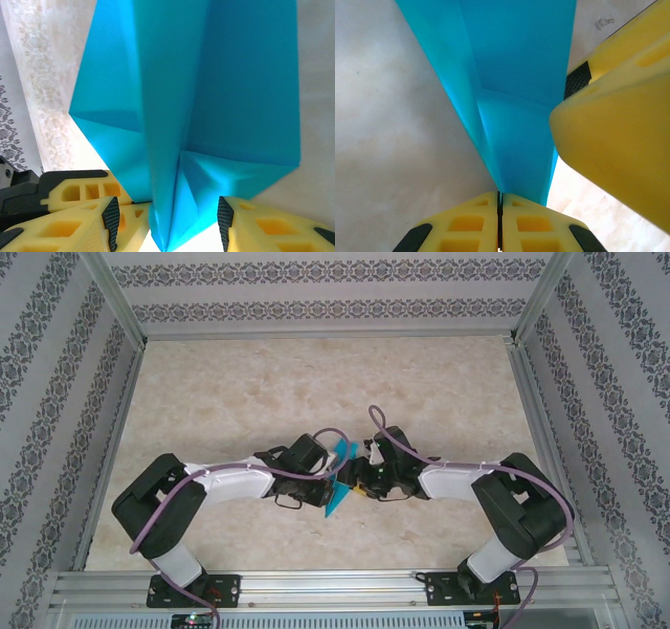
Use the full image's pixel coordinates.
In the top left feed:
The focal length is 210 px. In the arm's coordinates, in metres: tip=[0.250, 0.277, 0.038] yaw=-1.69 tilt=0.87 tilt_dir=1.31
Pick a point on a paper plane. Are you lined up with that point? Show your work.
Paper plane: pixel (209, 94)
Where the gripper would land if lowered straight down: (195, 190)
Offset right in the image: about -0.003 m
Offset up in the image: about 0.047 m
Image right, in the arm's axes = (cos(yaw), sin(yaw)) = (cos(-1.69), sin(-1.69)) = (-0.119, -0.993)
Image up, in the arm's axes = (-sin(yaw), cos(yaw)) = (0.993, -0.119)
Move = offset right * image right + offset up * image up = -0.003 * (-0.119, -0.993) + 0.047 * (0.993, -0.119) = (0.047, -0.003) m
New position = tip + move = (0.250, 0.277) + (0.047, -0.003) = (0.297, 0.274) m
Length of the move = sqrt(0.047^2 + (-0.003)^2) = 0.047 m
Lined up (within 0.02 m)? 0.047 >= 0.02, so no
